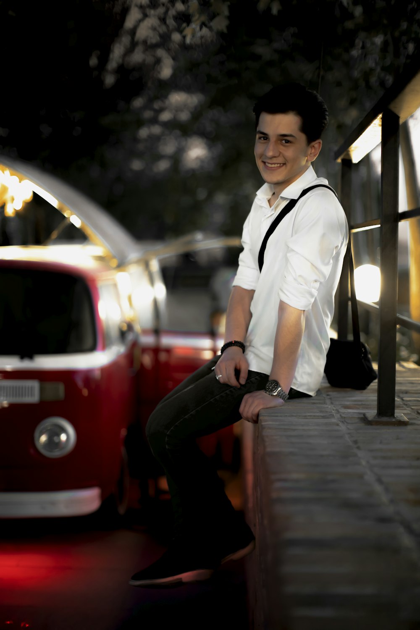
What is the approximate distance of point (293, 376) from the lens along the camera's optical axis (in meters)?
2.65

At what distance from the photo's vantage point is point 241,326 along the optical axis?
9.69 feet

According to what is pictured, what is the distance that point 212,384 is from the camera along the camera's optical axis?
2.70 meters

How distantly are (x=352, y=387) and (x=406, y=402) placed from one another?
32 cm

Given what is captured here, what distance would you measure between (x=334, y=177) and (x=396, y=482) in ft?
17.7

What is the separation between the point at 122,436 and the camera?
470cm

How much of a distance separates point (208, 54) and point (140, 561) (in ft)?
11.6

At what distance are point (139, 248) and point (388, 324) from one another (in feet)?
14.4

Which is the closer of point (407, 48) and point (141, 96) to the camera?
point (407, 48)

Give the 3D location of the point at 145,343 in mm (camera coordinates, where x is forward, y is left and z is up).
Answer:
(5645, 551, -242)

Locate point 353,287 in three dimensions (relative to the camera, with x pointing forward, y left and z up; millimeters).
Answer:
(3094, -670, 127)

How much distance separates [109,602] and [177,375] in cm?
234

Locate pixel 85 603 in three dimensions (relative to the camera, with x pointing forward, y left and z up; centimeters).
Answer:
(339, 64, -148)

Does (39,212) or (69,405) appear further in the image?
(39,212)

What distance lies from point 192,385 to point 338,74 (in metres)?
2.87

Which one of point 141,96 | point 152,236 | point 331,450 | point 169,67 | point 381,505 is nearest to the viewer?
point 381,505

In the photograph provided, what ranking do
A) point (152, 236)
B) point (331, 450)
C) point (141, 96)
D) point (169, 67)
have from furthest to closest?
point (152, 236) → point (141, 96) → point (169, 67) → point (331, 450)

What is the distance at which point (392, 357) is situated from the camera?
2760 mm

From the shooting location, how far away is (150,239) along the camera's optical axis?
28906 mm

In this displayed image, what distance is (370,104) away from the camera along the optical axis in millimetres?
6027

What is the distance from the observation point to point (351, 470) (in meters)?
2.02

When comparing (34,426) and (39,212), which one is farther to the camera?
(39,212)

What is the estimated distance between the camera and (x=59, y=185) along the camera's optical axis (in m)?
5.03
